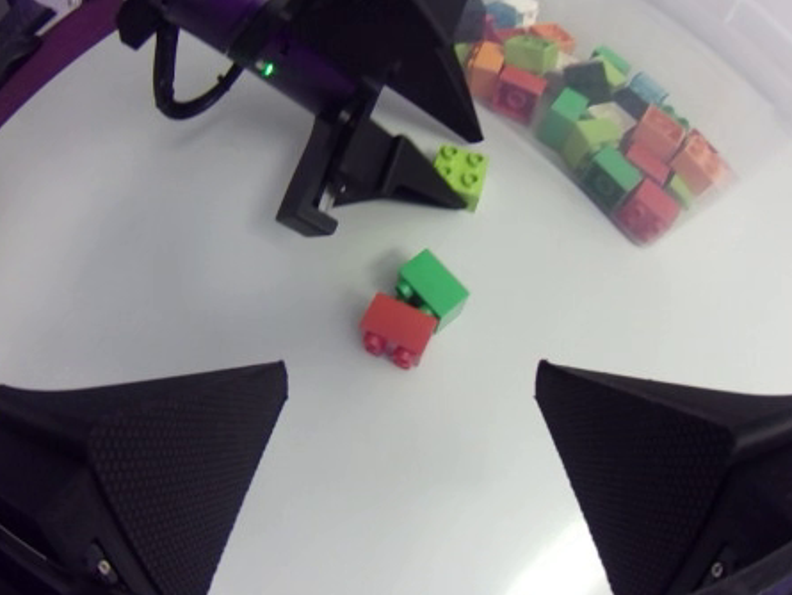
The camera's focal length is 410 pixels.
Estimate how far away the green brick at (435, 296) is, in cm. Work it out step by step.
Real size ≈ 3.6 cm
Opposite edges: (403, 264), (456, 317)
Size in the image = sqrt((456 - 403)^2 + (317 - 264)^2) = 75 px
Depth = focal length * real size / size in the image = 410 * 3.6 / 75 = 19.7 cm
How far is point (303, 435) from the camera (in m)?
0.19
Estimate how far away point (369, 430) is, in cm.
19.3
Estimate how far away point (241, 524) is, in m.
0.17
